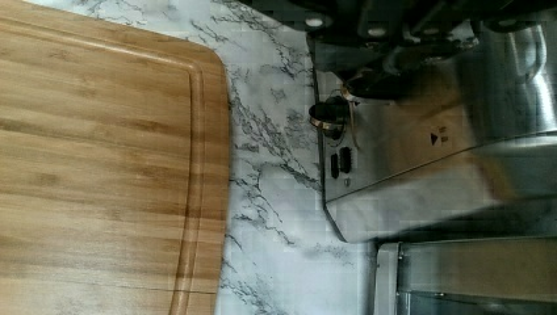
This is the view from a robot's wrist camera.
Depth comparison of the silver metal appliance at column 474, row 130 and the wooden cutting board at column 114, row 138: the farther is the wooden cutting board.
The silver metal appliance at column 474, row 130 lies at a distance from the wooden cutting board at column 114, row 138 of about 8.1in.
